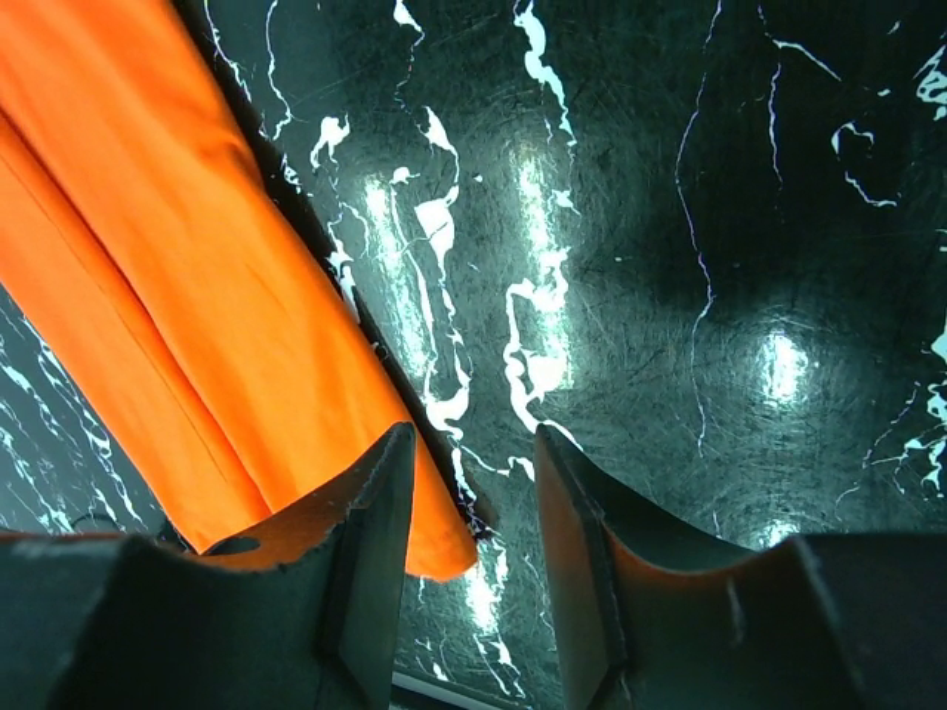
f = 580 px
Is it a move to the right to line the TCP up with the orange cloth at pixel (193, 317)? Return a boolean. false
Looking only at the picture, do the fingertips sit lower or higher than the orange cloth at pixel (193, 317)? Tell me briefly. In the picture, the fingertips appear lower than the orange cloth at pixel (193, 317).
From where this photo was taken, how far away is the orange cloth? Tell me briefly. About 258 mm from the camera.
